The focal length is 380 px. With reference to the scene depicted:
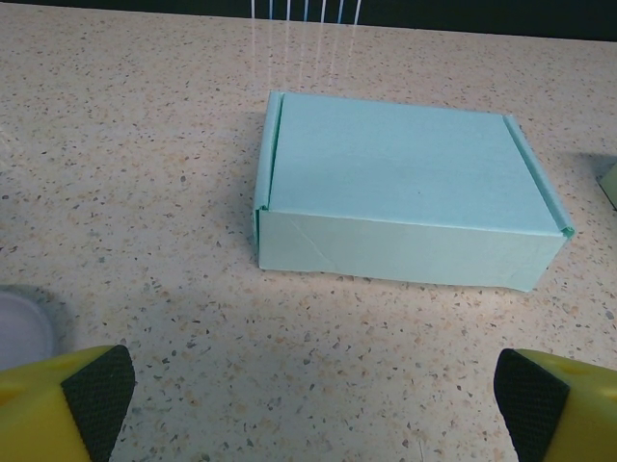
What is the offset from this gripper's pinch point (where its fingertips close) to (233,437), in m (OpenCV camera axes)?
(-0.031, 0.048, 0.056)

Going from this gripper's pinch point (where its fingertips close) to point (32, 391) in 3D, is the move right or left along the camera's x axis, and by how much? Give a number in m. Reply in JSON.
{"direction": "left", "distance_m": 0.052}

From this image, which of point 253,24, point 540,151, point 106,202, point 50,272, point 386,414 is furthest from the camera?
point 253,24

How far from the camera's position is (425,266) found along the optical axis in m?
0.191

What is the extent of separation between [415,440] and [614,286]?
15.5 centimetres

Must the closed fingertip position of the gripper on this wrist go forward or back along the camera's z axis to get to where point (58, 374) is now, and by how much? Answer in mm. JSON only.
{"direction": "back", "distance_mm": 19}

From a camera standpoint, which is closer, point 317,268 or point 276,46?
point 317,268

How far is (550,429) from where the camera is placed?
73 mm

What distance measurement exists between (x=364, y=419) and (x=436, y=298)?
74mm

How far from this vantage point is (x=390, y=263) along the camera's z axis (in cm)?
19.0

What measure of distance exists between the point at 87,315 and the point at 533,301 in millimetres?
228

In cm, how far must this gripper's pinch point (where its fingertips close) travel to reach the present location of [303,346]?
8.4

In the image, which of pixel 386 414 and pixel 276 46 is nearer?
pixel 386 414

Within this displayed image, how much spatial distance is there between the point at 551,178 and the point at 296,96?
19.4cm

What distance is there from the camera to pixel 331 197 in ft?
0.579

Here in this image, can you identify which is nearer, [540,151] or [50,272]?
[50,272]

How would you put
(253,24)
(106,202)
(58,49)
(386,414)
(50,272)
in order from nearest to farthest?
(386,414), (50,272), (106,202), (58,49), (253,24)

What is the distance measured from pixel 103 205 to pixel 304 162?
12.1 centimetres

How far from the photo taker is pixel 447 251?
184 millimetres

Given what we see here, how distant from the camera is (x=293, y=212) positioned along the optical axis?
16.9cm

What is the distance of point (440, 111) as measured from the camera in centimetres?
23.3

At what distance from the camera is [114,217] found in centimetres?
21.2

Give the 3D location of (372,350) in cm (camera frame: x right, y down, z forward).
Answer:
(3.0, 5.7, 17.6)

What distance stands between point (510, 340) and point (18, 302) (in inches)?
9.17

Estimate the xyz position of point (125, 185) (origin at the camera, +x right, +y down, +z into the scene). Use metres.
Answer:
(-0.111, -0.028, 0.228)

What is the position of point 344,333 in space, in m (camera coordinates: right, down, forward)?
(0.017, 0.050, 0.181)

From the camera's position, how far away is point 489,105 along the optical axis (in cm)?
32.6
